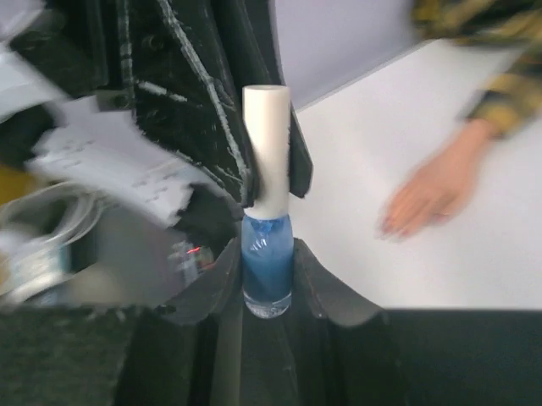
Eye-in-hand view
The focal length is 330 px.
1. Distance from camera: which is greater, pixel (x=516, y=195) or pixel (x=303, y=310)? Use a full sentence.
When pixel (x=516, y=195) and pixel (x=303, y=310) are compared by camera distance, the farther is pixel (x=516, y=195).
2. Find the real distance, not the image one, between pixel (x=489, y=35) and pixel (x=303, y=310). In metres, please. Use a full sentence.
The distance separating pixel (x=489, y=35) and pixel (x=303, y=310) is roughly 0.713 metres.
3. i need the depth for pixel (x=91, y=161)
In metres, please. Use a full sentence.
From the viewpoint of this photo, pixel (x=91, y=161) is 0.434 metres away.
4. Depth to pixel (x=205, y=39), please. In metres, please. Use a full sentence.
Measured from the camera, pixel (x=205, y=39) is 0.114 metres away.
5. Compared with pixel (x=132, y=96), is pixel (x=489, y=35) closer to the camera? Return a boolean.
False
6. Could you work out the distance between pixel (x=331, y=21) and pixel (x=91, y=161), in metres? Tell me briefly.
Straight-line distance, pixel (x=331, y=21) to pixel (x=91, y=161): 0.534 metres.
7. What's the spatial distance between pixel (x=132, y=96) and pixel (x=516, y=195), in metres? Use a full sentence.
A straight line from pixel (x=132, y=96) to pixel (x=516, y=195) would be 0.518 metres long.
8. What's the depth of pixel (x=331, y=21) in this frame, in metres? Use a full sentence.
Seen from the camera, pixel (x=331, y=21) lies at a depth of 0.667 metres.
